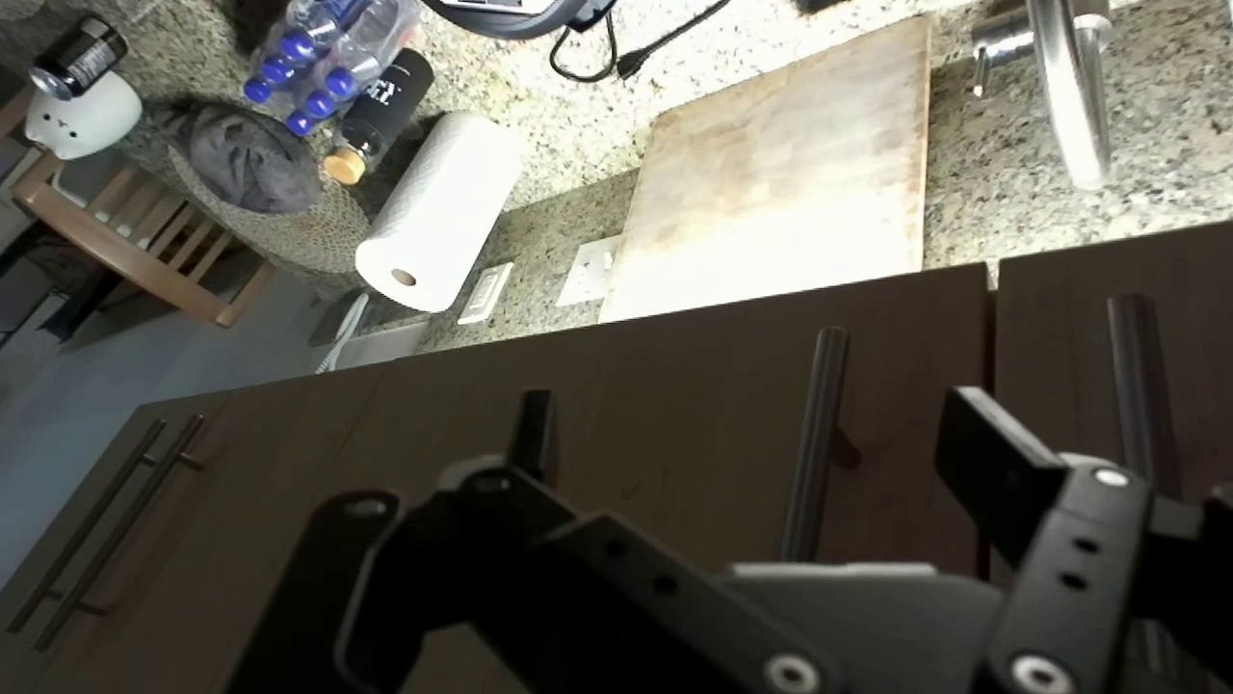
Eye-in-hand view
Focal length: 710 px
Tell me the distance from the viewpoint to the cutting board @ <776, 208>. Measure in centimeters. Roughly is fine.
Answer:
78 cm from the camera.
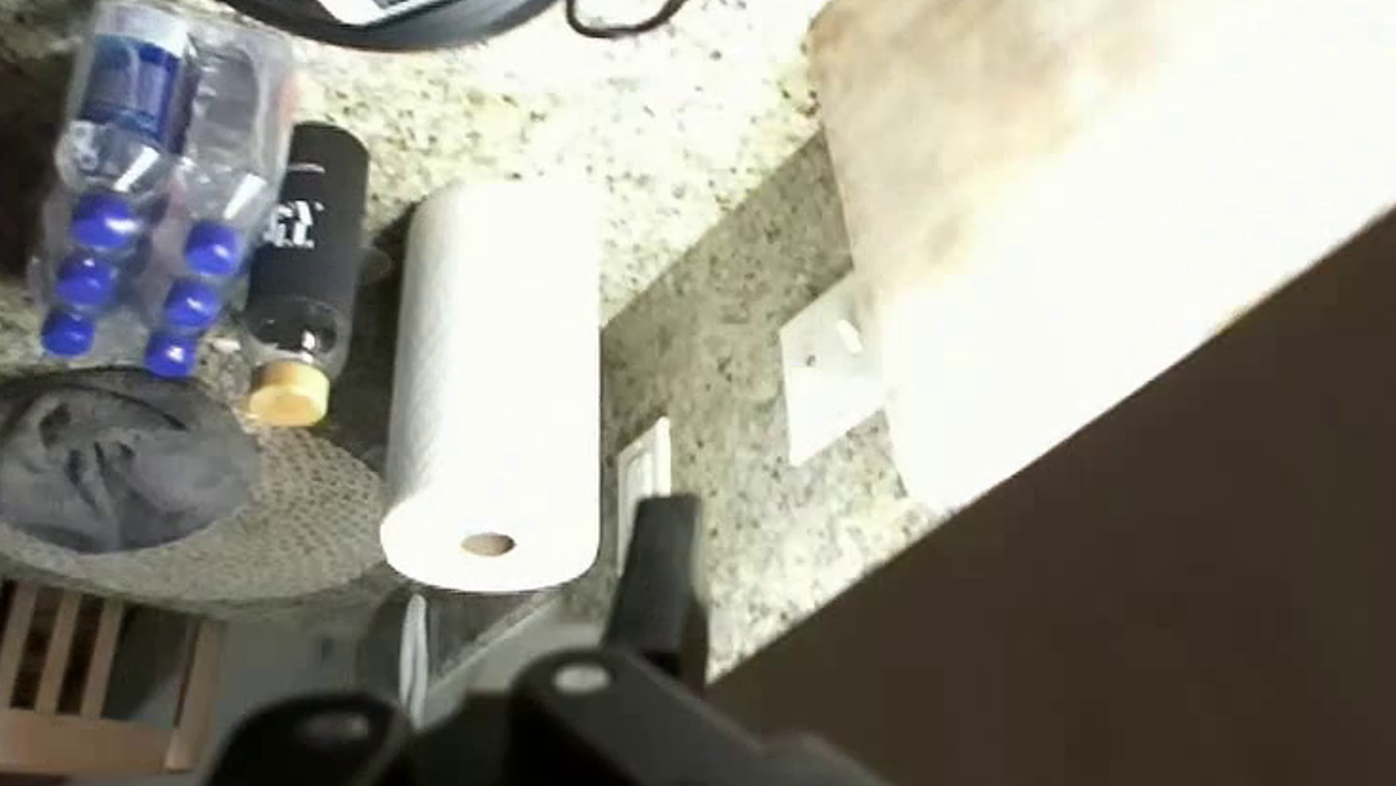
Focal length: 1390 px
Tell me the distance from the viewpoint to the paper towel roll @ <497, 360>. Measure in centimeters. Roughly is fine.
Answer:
103 cm from the camera.
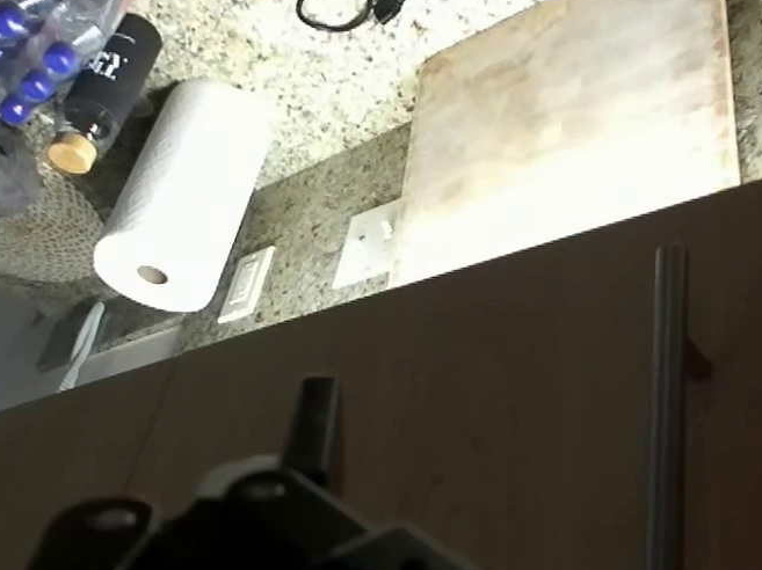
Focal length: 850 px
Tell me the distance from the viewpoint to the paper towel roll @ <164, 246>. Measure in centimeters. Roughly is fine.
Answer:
105 cm from the camera.
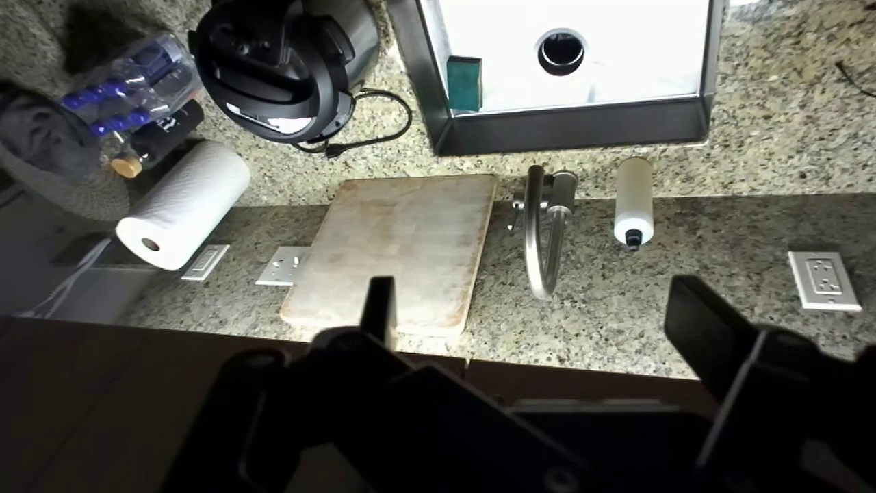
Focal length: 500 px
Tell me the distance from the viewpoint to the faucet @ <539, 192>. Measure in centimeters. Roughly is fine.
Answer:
72 cm from the camera.
